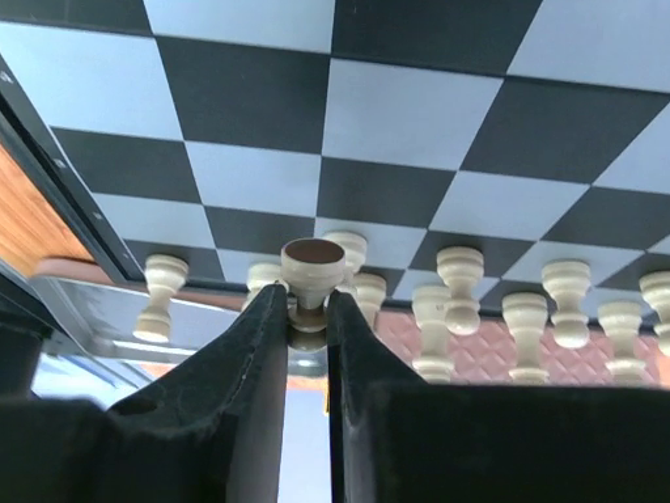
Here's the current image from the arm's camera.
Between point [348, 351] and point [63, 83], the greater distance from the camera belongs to point [63, 83].
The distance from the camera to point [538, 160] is 139 millimetres.
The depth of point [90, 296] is 325 millimetres.
